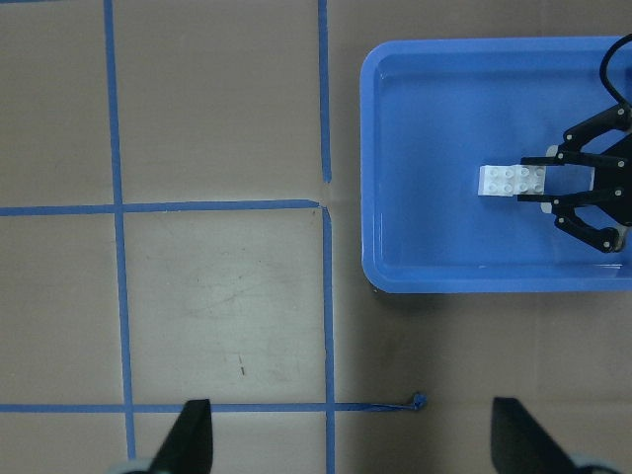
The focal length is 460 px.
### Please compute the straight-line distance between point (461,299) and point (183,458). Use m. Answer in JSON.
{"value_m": 0.460}

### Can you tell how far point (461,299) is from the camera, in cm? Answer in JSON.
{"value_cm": 52.9}

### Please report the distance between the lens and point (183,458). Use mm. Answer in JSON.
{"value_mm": 115}

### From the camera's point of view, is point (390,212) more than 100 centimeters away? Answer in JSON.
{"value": false}

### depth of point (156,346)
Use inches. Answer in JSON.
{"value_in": 21.6}

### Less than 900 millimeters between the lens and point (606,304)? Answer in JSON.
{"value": true}

